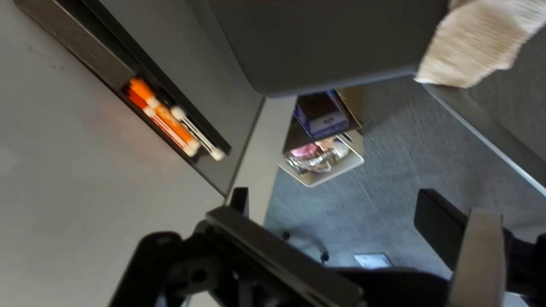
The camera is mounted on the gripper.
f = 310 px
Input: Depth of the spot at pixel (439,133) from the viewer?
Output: approximately 148.1 cm
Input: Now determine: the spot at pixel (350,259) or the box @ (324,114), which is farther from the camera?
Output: the spot at pixel (350,259)
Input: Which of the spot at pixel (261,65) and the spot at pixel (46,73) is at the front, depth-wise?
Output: the spot at pixel (46,73)
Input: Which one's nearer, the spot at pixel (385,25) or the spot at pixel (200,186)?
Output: the spot at pixel (385,25)
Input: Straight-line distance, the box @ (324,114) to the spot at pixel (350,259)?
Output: approximately 180.3 cm
